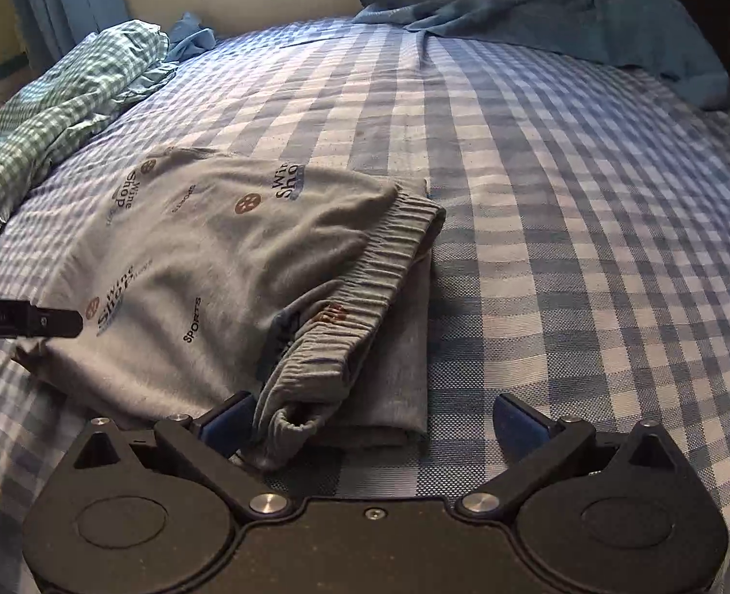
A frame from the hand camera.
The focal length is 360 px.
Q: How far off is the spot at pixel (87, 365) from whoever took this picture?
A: 15.9 cm
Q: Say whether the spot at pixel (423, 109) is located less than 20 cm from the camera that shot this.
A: no
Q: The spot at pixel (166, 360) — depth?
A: 16.4 cm
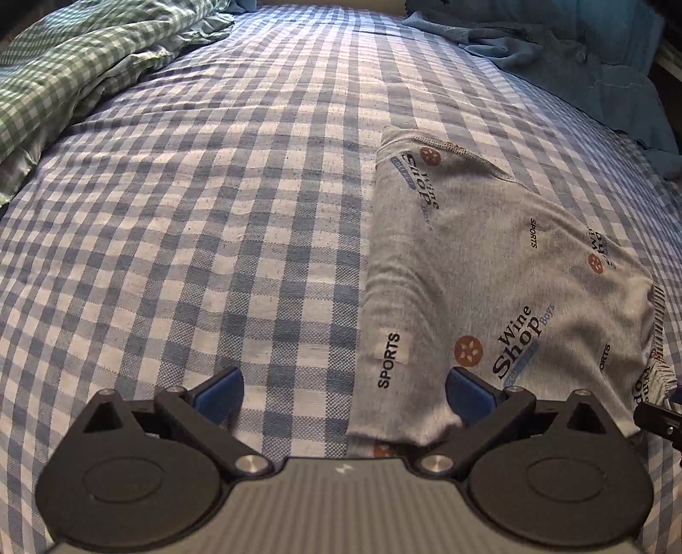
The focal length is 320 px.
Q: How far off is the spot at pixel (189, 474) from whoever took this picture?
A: 5.1 cm
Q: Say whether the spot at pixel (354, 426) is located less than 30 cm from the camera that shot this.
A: yes
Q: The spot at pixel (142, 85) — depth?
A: 30.5 cm
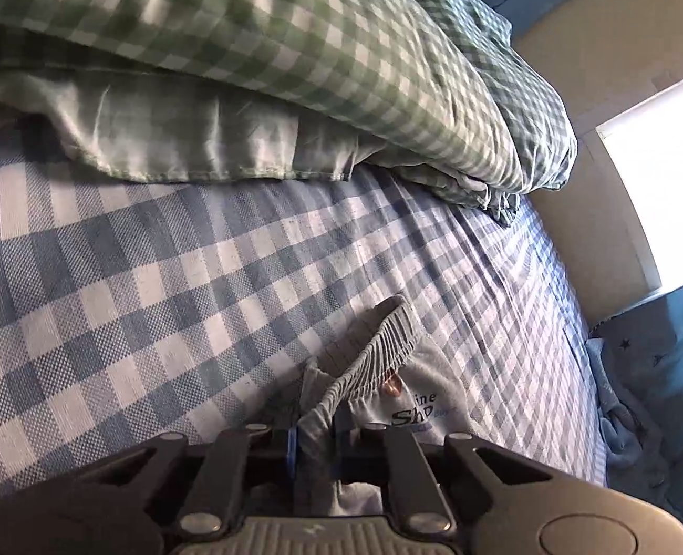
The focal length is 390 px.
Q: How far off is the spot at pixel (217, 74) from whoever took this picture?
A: 15.7 cm
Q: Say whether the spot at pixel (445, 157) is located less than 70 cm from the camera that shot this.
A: yes
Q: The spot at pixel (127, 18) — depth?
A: 10.7 cm
